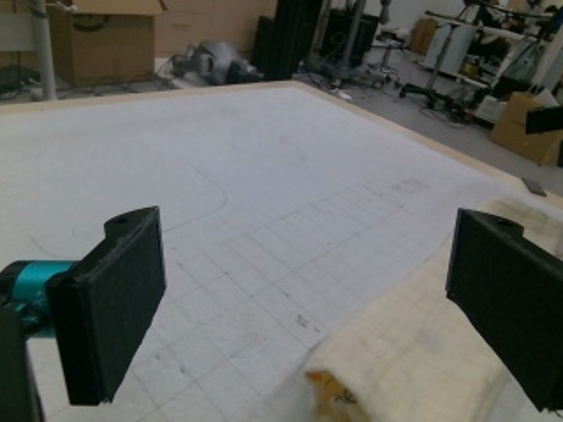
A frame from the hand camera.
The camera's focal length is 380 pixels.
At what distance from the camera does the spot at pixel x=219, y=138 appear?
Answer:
about 0.411 metres
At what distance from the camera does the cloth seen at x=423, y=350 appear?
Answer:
about 0.202 metres
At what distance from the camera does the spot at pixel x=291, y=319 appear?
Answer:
about 0.222 metres
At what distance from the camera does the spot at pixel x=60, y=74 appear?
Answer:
about 2.108 metres
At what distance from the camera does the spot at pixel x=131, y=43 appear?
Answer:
about 2.205 metres
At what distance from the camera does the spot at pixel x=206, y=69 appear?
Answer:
about 2.449 metres
